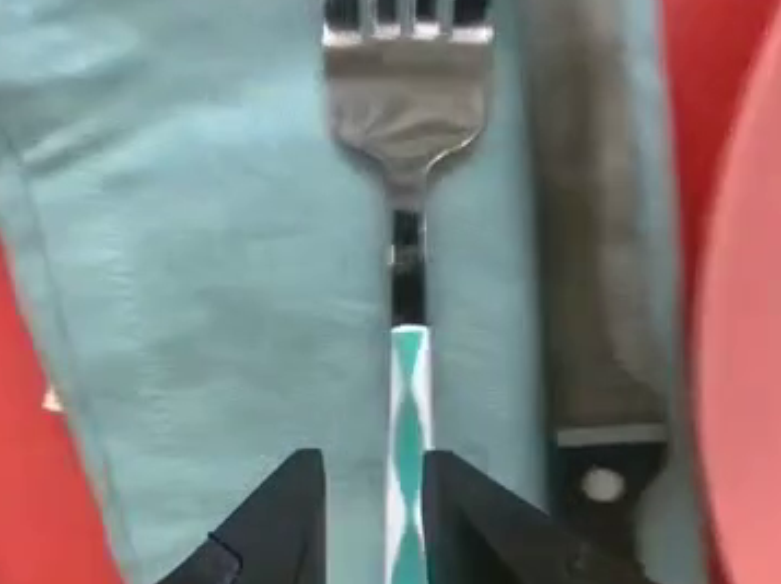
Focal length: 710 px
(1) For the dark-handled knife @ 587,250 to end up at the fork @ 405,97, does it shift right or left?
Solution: Left
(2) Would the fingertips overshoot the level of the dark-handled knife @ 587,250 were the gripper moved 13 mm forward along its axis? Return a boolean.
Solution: False
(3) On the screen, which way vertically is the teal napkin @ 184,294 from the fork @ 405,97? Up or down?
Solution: Down
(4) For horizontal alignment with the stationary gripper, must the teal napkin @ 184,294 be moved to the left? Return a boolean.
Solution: False
